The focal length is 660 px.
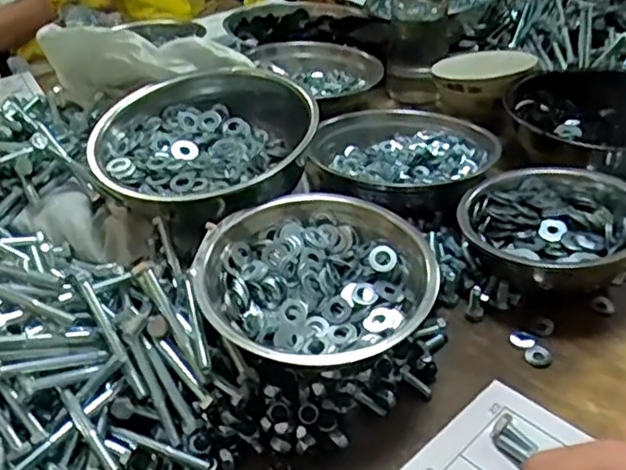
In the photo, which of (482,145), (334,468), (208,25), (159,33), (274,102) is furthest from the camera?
(208,25)

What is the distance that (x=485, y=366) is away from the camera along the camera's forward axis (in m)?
0.562

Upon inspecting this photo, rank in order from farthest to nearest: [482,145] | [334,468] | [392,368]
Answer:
[482,145] → [392,368] → [334,468]

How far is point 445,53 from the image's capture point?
3.366 ft

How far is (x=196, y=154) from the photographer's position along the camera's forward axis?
65.6 centimetres

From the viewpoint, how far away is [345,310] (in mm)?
535

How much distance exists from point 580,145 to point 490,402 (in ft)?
1.218

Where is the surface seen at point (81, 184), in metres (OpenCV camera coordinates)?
(-0.238, -0.052, 0.684)

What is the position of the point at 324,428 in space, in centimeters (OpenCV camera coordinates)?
(0.8, 14.8, 50.5)

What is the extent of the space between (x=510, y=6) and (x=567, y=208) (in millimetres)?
607

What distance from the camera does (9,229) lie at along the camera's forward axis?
0.666 metres

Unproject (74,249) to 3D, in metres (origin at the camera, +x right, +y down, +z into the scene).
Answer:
(-0.229, 0.014, 0.635)

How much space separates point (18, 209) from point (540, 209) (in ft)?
1.757

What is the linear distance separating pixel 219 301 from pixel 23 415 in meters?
0.159

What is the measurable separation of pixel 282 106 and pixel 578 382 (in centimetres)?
39.2

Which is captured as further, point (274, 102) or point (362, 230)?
point (274, 102)

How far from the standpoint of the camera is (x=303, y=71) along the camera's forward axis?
39.37 inches

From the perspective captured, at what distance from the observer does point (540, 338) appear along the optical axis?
1.901ft

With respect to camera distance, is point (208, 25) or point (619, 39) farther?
point (208, 25)

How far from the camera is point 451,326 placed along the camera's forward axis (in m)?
0.600

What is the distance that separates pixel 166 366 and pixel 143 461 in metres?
0.071

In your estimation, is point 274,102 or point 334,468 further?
point 274,102

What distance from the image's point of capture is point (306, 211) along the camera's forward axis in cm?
59.1
